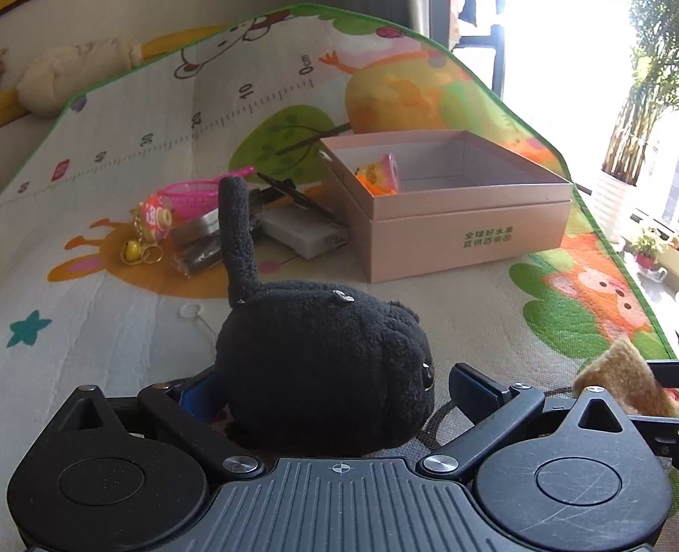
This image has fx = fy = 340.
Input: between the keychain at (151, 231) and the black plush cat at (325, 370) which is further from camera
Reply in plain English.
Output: the keychain
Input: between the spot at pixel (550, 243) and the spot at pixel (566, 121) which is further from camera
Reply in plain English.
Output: the spot at pixel (566, 121)
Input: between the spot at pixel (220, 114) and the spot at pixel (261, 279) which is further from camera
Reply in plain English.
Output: the spot at pixel (220, 114)
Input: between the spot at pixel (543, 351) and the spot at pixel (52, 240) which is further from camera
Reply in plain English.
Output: the spot at pixel (52, 240)
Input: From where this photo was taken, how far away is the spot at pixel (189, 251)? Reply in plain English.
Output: About 25.6 cm.
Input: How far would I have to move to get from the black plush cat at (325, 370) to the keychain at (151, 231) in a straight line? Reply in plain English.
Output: Close to 26.1 cm.
